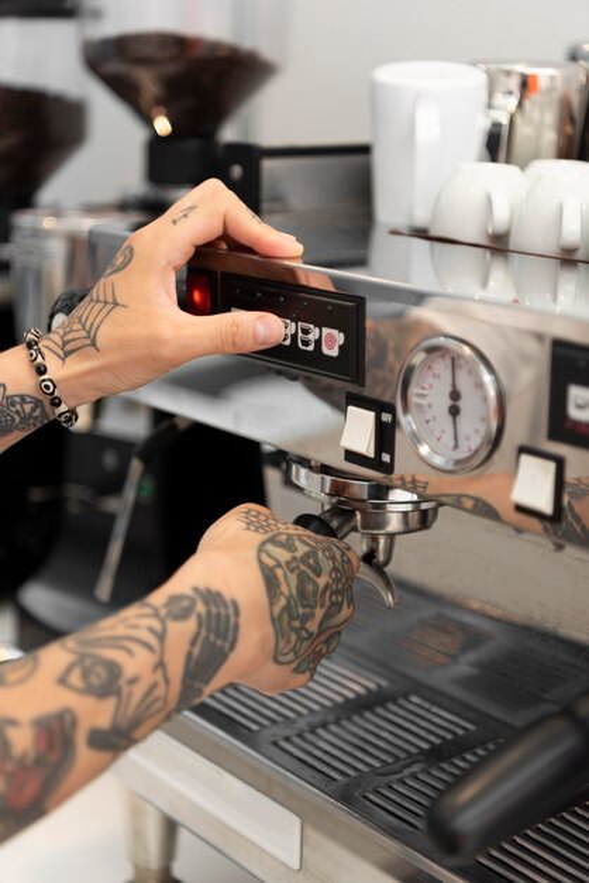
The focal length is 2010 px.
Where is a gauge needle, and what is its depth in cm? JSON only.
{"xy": [454, 402], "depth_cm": 102.1}
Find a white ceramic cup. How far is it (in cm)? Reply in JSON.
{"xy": [423, 134], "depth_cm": 125.9}
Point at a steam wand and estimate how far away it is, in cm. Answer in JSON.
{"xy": [130, 500], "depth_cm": 138.2}
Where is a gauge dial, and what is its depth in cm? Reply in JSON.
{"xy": [450, 404], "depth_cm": 102.3}
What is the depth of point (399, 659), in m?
1.333
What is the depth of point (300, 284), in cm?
108.8
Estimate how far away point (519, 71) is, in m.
1.268
